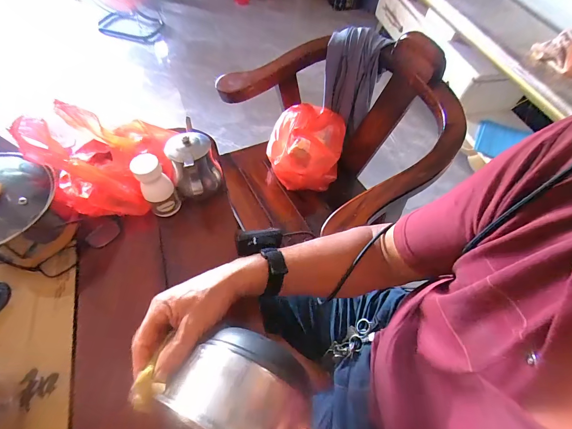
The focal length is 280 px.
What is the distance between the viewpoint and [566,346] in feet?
0.679

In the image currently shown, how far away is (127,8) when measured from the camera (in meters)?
1.680

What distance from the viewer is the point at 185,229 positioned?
0.536 meters

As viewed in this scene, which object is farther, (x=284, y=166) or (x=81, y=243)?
(x=284, y=166)

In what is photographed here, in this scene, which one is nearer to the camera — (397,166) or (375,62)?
(375,62)

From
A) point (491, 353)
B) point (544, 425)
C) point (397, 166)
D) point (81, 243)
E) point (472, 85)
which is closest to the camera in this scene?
point (544, 425)

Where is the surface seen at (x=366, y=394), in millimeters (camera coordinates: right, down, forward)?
(134, 298, 470)

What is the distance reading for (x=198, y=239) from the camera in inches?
21.54

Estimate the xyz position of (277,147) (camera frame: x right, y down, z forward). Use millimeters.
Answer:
(-24, -185, 786)

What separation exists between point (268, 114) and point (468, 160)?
37.42 inches

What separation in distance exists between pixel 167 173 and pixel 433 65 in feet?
1.903

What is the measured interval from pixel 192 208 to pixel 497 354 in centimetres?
47.1

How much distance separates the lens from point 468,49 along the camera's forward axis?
3.765 ft

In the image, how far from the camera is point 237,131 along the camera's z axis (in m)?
1.398

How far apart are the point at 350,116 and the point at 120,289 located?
0.686 meters

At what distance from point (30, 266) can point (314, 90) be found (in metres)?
1.283

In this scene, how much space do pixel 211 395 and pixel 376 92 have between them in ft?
2.433

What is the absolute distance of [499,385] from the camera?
0.251 metres

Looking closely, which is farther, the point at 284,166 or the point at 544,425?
the point at 284,166

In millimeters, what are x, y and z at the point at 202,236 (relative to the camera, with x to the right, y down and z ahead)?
(-161, 43, 547)

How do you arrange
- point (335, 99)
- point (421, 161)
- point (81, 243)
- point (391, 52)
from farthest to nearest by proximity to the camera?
point (335, 99), point (391, 52), point (421, 161), point (81, 243)

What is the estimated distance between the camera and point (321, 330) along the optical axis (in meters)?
0.638

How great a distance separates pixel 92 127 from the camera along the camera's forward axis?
1.414 ft
